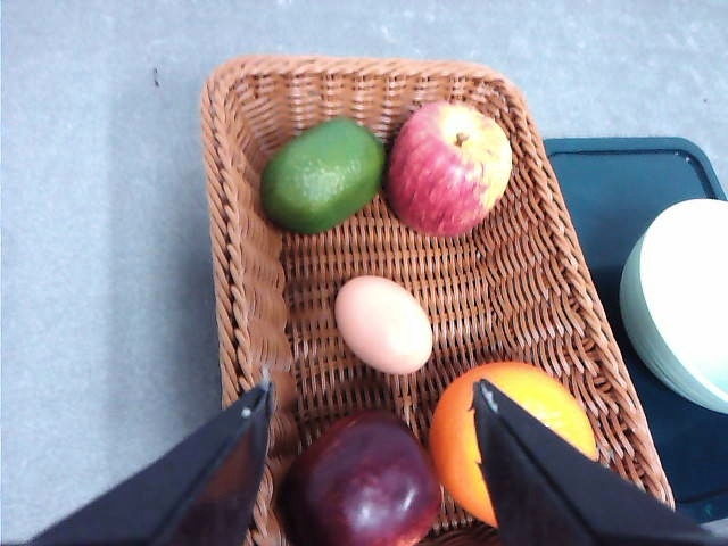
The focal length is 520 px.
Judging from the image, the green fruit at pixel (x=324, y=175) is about 3 inches long.
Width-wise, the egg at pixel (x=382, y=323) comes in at 2 inches.
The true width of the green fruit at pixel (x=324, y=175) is 2 inches.
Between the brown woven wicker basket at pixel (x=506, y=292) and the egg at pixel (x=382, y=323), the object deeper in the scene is the brown woven wicker basket.
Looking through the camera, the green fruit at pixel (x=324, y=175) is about 11 inches away.
